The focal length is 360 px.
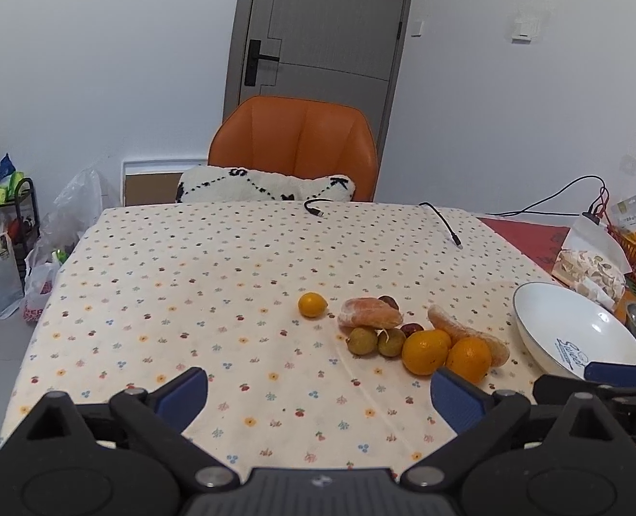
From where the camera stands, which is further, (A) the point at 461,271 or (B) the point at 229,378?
(A) the point at 461,271

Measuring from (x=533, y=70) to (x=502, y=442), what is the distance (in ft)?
4.36

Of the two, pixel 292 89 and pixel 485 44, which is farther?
pixel 292 89

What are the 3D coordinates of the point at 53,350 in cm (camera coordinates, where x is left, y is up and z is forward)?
(22.8, -7.4, 24.0)

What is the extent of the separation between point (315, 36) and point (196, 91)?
628 millimetres

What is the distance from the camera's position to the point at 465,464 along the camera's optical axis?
60 mm

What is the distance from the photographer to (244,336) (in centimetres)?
30.4

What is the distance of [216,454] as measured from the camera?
198 millimetres

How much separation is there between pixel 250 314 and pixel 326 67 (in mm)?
1642

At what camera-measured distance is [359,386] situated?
270mm

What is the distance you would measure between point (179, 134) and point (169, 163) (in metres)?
0.15

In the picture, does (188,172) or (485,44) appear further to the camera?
(485,44)

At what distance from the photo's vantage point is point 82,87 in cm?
126.6

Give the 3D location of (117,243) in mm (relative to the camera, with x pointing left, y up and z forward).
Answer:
(258, 23, 414)

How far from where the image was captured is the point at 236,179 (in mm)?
906

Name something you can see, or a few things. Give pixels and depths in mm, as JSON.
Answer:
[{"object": "small kumquat", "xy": [313, 304], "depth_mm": 335}]

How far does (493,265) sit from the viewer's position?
515 mm

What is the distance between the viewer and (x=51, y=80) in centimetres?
117.5
